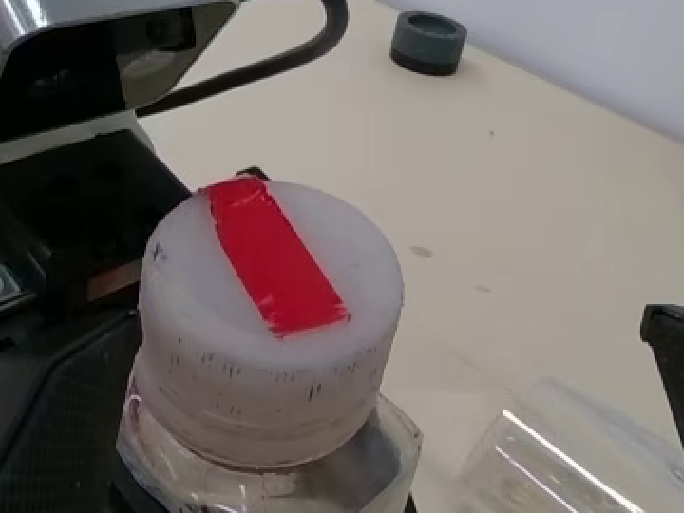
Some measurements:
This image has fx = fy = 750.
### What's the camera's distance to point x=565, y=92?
Roughly 69.2 centimeters

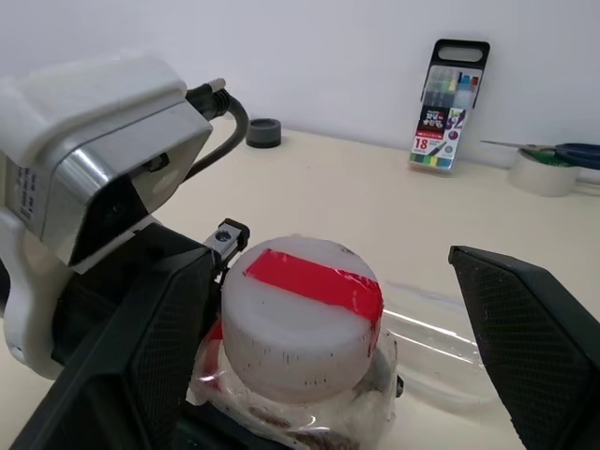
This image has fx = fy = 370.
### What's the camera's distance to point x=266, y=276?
Roughly 10.2 centimeters

